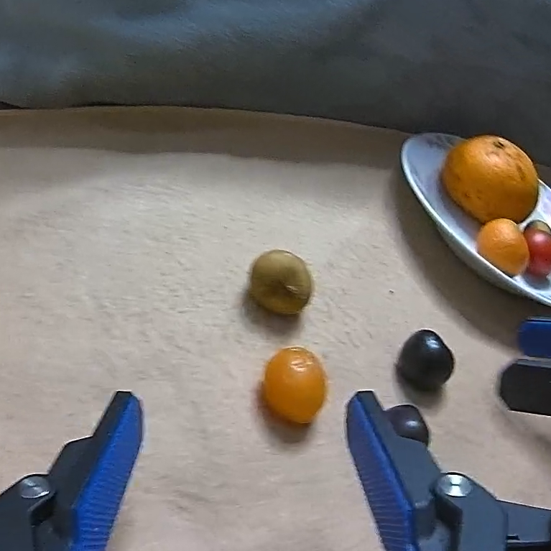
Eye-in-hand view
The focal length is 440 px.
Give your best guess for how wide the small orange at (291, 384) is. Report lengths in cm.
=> around 2.4 cm
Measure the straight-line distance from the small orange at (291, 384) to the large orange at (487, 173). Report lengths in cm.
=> around 20.0 cm
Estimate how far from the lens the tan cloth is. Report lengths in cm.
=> around 19.4 cm
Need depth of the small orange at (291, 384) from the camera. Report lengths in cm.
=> around 15.7 cm
